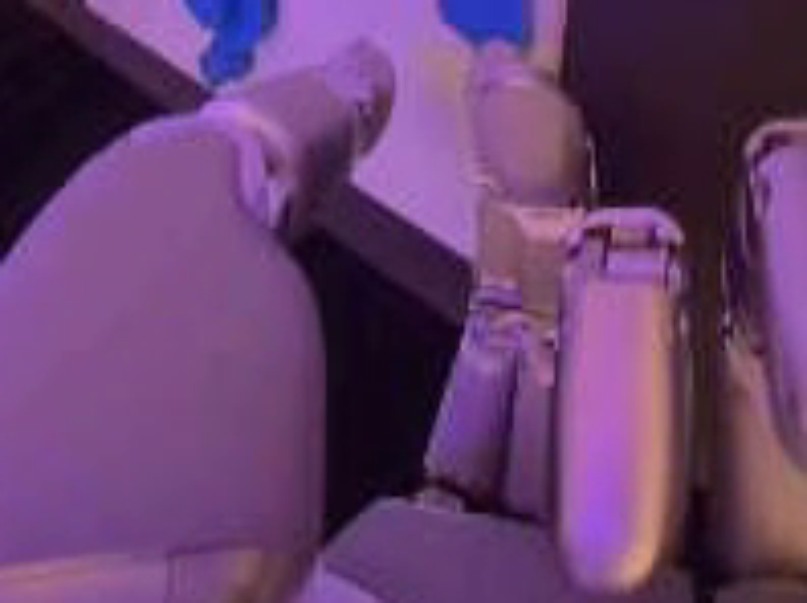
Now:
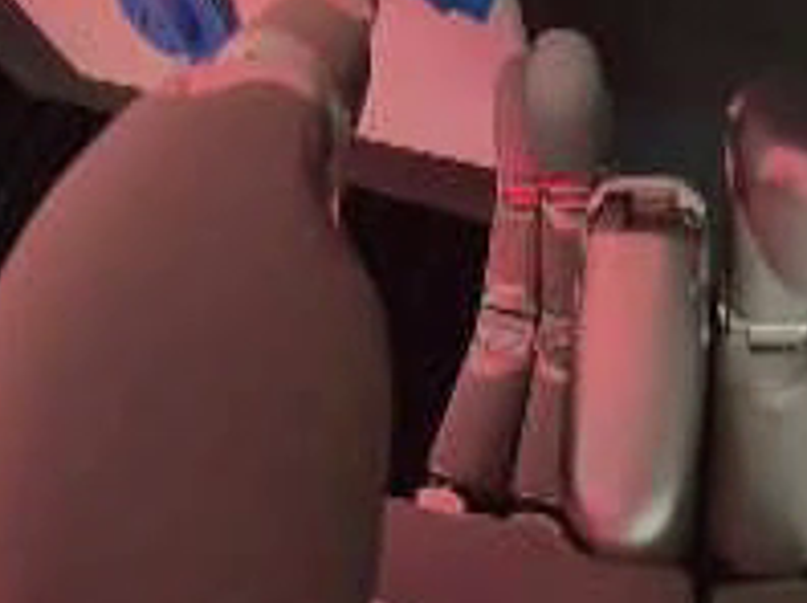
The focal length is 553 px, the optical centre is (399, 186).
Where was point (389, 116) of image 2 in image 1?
[387, 164]
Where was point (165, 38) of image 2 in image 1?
[202, 6]
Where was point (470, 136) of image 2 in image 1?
[464, 223]
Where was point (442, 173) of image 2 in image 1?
[421, 249]
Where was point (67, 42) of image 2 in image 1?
out of view
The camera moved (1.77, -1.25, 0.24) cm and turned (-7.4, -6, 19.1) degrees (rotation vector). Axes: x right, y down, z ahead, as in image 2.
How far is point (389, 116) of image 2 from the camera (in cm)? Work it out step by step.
Same point in image 1: (387, 164)
Lens distortion: too large to triangulate
Depth by eye ~ 22.0 cm
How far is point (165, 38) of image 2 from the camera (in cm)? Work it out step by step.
Same point in image 1: (202, 6)
Lens distortion: too large to triangulate
Depth by eye ~ 20.8 cm
